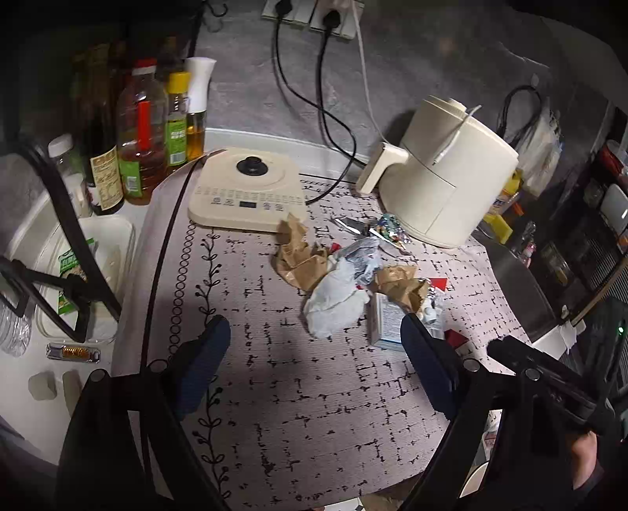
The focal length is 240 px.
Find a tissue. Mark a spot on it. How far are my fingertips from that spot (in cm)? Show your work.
Where the fingertips would meet: at (313, 315), depth ≈ 13.1 cm
Tissue: at (334, 303), depth ≈ 25.5 cm
Forward = object depth - fingertip depth = 25.5 - 13.1 = 12.4 cm
Right of the fingertips ≈ 2.2 cm
Down from the fingertips ≈ 2.0 cm
Distance = √(forward² + right² + down²) = √(12.4² + 2.2² + 2.0²) = 12.8 cm
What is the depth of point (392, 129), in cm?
49.2
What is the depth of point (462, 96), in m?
0.42
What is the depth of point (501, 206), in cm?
61.6
